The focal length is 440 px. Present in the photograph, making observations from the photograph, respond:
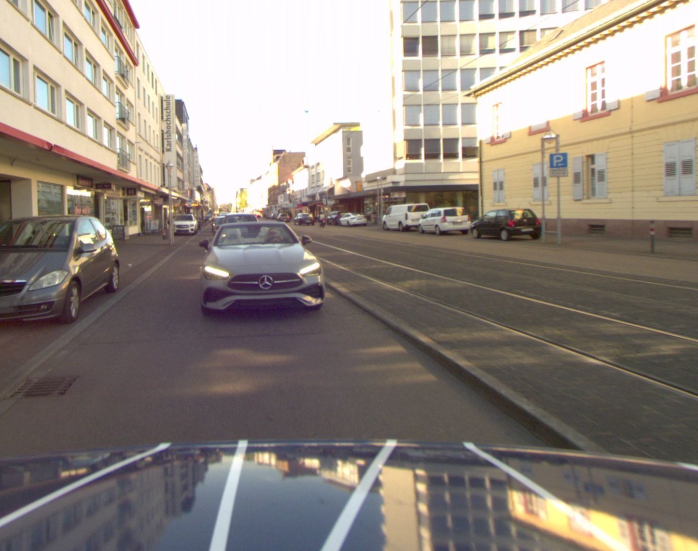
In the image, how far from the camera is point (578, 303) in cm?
787

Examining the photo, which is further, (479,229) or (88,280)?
(479,229)

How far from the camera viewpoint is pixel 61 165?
12319 mm

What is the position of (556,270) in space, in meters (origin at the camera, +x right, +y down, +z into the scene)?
(4.61, -0.21, 11.89)

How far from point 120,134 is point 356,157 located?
40.9m

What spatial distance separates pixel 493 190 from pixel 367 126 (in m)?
24.9

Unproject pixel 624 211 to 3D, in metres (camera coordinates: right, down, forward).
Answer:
(10.98, -2.86, 21.51)

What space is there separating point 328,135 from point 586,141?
56.4 meters

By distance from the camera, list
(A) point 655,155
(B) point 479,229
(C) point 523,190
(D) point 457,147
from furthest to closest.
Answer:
(D) point 457,147
(C) point 523,190
(B) point 479,229
(A) point 655,155

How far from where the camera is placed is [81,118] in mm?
17289

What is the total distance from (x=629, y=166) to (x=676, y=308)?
15532 mm

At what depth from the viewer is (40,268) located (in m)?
5.36

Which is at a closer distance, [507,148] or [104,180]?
[104,180]

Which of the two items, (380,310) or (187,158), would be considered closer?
(380,310)

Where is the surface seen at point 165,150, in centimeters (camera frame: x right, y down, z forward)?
(-1971, -1320, 4282)

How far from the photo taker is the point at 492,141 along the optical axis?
2939 centimetres

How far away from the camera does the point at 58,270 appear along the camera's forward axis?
5469 mm

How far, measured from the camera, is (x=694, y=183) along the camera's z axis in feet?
61.6

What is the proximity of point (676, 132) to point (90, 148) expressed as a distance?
78.1 feet

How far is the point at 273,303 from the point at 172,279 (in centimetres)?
638

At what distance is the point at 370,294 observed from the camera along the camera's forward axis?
8470mm

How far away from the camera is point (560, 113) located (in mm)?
24073

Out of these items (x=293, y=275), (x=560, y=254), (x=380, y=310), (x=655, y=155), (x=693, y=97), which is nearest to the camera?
(x=293, y=275)
